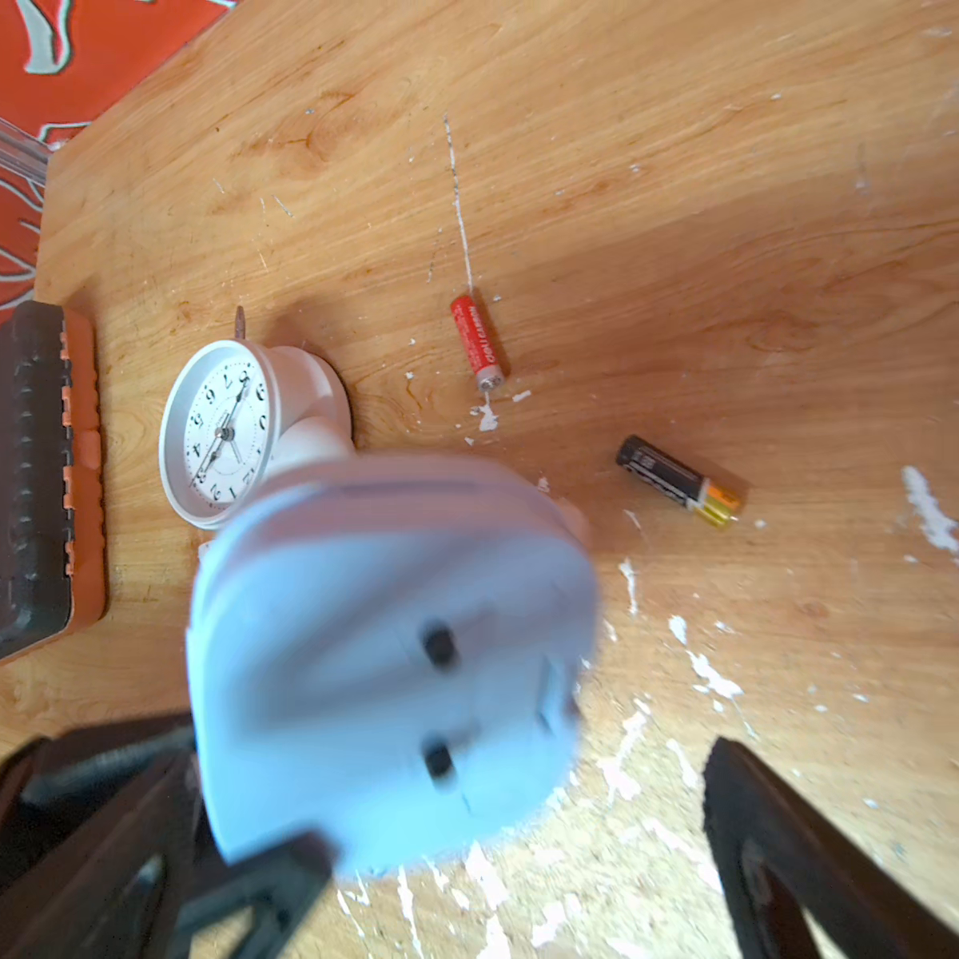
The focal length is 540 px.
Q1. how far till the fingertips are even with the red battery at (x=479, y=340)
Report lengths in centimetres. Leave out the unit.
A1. 20.3

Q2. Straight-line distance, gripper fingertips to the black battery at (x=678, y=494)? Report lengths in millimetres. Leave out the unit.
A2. 148

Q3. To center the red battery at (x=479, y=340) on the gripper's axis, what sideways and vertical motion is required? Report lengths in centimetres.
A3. right by 0.8, then up by 2.1

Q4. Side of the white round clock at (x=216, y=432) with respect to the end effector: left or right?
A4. left

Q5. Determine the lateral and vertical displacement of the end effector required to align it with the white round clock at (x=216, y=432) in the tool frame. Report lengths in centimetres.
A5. left by 14.2, then down by 3.4

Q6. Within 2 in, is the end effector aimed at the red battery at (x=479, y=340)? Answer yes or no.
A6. Yes

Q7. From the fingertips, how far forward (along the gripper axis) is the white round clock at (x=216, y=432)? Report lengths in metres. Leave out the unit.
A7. 0.224

